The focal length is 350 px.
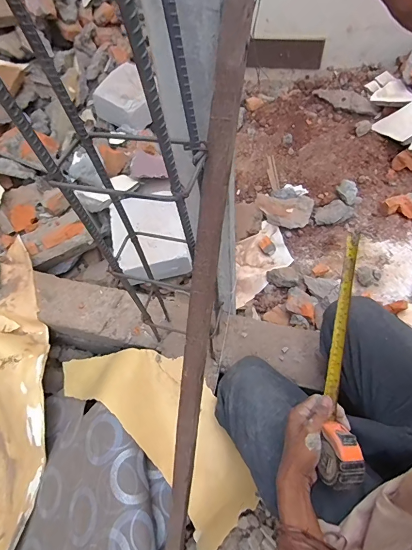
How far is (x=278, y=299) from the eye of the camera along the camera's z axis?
3.330 feet

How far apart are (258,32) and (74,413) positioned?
60.16 inches

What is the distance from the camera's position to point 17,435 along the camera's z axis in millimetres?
806

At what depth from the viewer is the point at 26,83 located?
1181 millimetres

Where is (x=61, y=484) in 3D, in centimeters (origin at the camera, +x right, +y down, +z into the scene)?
(-28.1, 40.7, 68.2)

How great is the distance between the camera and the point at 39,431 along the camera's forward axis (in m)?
0.744

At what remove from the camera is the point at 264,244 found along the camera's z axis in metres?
1.097

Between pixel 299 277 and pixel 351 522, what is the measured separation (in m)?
0.639

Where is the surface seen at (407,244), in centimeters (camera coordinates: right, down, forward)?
(59.2, -9.0, 103.1)

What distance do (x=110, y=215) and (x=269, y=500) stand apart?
0.804m

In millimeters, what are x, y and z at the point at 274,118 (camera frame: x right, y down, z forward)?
(267, -614, 1373)

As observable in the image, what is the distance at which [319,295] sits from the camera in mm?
992

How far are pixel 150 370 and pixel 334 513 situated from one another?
16.69 inches

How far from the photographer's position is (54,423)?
0.817 metres

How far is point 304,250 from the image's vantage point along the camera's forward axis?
109.3 centimetres

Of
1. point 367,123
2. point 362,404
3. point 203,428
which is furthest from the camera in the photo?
point 367,123

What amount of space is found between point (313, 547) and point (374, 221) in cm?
91.9

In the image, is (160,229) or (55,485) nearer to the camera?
(55,485)

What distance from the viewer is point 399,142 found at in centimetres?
116.4

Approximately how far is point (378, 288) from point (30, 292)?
0.922 meters

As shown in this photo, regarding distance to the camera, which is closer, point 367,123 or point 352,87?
point 367,123

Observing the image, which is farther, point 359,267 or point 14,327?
point 359,267

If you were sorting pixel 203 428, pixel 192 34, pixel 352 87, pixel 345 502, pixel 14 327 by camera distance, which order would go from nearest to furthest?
pixel 192 34
pixel 345 502
pixel 203 428
pixel 14 327
pixel 352 87
